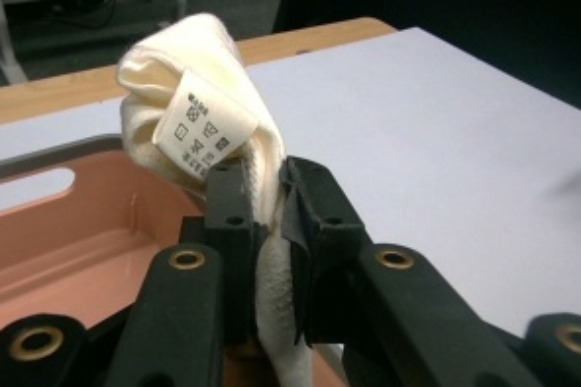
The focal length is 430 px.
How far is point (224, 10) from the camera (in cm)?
246.0
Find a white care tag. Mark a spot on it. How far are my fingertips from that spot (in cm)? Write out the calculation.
Where the fingertips would meet: pixel (273, 219), depth ≈ 11.2 cm
White care tag: pixel (209, 126), depth ≈ 10.2 cm
Forward = object depth - fingertip depth = 10.2 - 11.2 = -1.0 cm
Right of the fingertips ≈ -1.6 cm
Down from the fingertips ≈ -2.3 cm
Total distance = sqrt(forward^2 + right^2 + down^2) = sqrt((-1.0)^2 + (-1.6)^2 + (-2.3)^2) = 3.0 cm
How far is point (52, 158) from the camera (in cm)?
26.9
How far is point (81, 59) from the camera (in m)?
1.88
